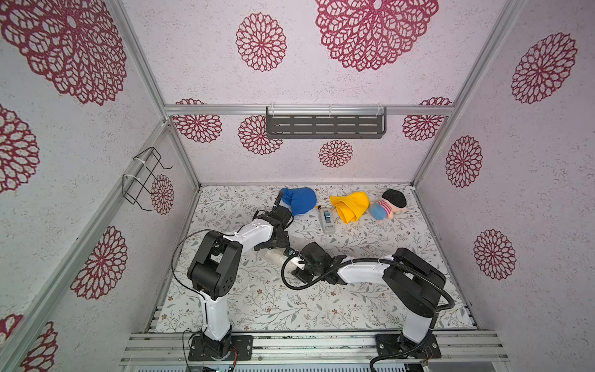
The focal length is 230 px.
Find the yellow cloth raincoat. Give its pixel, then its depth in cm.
(350, 206), 104.5 cm
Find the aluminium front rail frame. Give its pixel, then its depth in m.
(271, 347), 0.772 m
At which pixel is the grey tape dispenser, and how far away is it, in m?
(327, 214), 1.050 m
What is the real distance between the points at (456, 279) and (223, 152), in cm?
118.2
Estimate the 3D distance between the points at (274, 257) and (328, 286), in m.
0.24
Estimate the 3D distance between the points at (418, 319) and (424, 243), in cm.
53.5
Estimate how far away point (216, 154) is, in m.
1.13
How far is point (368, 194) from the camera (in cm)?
119.3
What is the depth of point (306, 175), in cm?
125.7
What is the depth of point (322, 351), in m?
0.76
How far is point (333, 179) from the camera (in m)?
1.27
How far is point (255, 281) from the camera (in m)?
0.90
